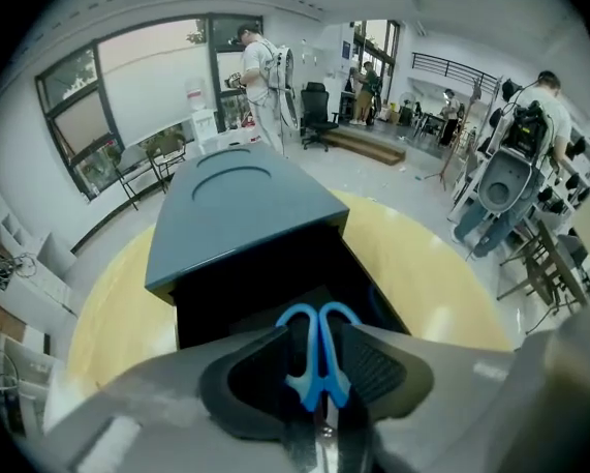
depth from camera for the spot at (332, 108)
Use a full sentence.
From where the picture was taken, the spot at (332, 108) is about 2.58 m away.
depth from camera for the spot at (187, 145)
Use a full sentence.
From where the picture was taken, the spot at (187, 145) is about 2.04 m away.
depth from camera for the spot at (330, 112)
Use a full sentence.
From where the picture was taken, the spot at (330, 112) is about 2.55 m away.
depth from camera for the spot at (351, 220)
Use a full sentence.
From where the picture was taken, the spot at (351, 220) is about 0.22 m away.
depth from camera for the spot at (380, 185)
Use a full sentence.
From where the picture was taken, the spot at (380, 185) is about 1.72 m away.
